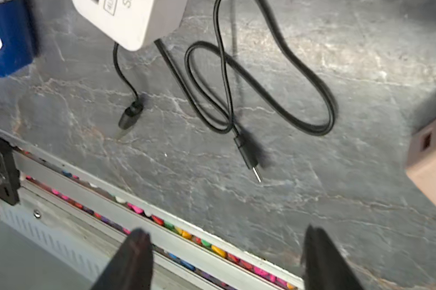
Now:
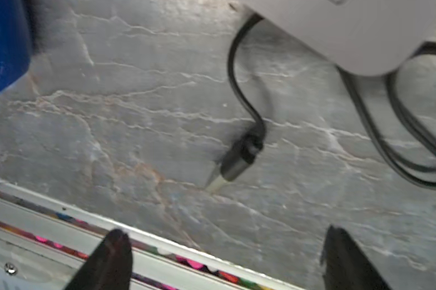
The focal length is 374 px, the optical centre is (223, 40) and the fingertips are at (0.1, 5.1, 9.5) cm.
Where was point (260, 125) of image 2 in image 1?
[133, 94]
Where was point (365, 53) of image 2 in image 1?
[129, 40]
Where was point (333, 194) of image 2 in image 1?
[186, 143]
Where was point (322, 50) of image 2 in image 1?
[115, 39]
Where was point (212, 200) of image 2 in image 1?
[131, 152]
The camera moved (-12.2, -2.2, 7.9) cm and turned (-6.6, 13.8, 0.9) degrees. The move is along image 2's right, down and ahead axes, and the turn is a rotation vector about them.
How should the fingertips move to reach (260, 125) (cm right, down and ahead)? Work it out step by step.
Same point in image 1: (133, 94)
Lens distortion: small
Corrected for the turn = (133, 94) rotated by (6.6, -13.8, -0.9) degrees = (32, 56)
Shift in x = 32 - 260 = -228 px
Pixels from centre = 32 - 223 = -191 px
Depth = (focal length × move right - pixels from centre × move ahead) / shift = (374 × (-12.2) - (-191) × 7.9) / (-228) = (-4562.8 - (-1508.9)) / (-228) = -3053.9 / (-228) = 13.4 cm
Right of the camera = (x - centre x) × depth / focal length = (260 - 223) × 13.4 / 374 = 1.3 cm
Down from the camera = (y - centre y) × depth / focal length = (125 - 40) × 13.4 / 374 = 3.0 cm
Offset = (right, down, depth) - fingertips = (1.3, 3.0, 13.4) - (0.1, 5.1, 9.5) = (1.2, -2.1, 3.9) cm
If I closed now, would that point be between the fingertips? no
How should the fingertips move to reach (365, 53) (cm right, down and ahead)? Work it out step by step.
Same point in image 1: (129, 40)
Lens distortion: small
Corrected for the turn = (129, 40) rotated by (6.6, -13.8, -0.9) degrees = (23, -3)
Shift in x = 23 - 365 = -342 px
Pixels from centre = 23 - 223 = -200 px
Depth = (focal length × move right - pixels from centre × move ahead) / shift = (374 × (-12.2) - (-200) × 7.9) / (-342) = (-4562.8 - (-1580)) / (-342) = -2982.8 / (-342) = 8.7 cm
Right of the camera = (x - centre x) × depth / focal length = (365 - 223) × 8.7 / 374 = 3.3 cm
Down from the camera = (y - centre y) × depth / focal length = (53 - 40) × 8.7 / 374 = 0.3 cm
Offset = (right, down, depth) - fingertips = (3.3, 0.3, 8.7) - (0.1, 5.1, 9.5) = (3.2, -4.8, -0.8) cm
If I closed now, would that point be between the fingertips? no
